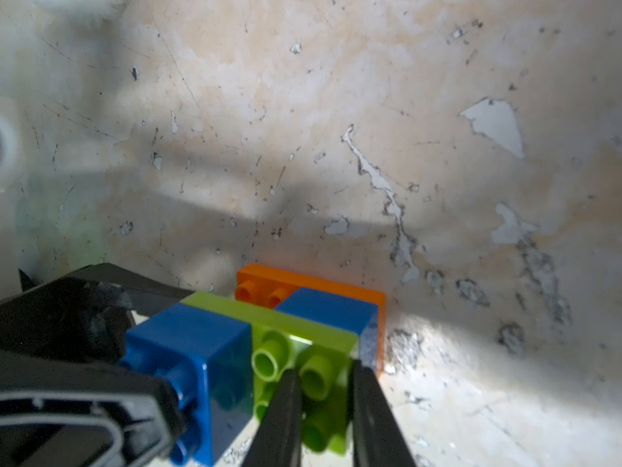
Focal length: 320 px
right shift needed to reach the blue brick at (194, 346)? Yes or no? No.
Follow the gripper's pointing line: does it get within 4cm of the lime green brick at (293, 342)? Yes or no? Yes.
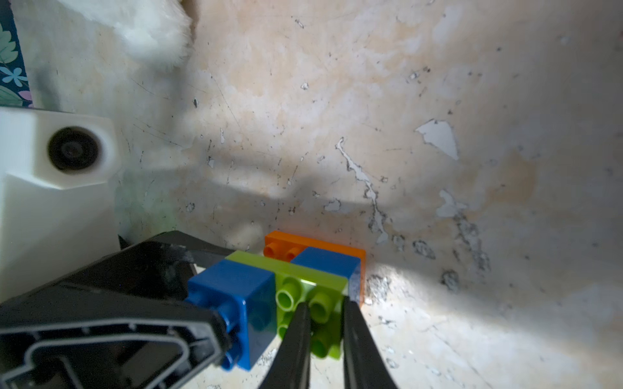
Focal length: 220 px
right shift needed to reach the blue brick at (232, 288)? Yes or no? No.
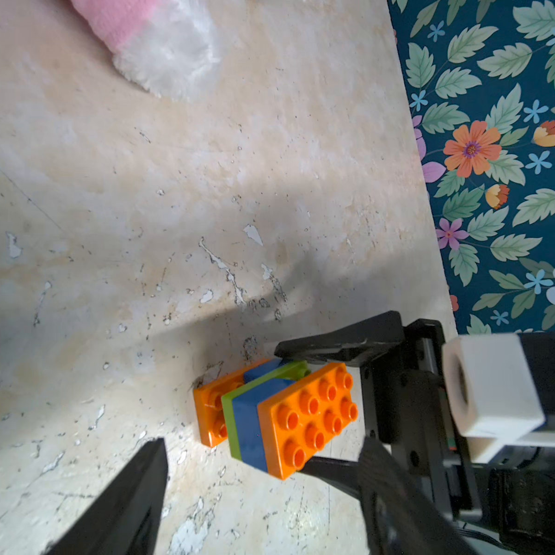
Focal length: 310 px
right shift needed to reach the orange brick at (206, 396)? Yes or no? No.
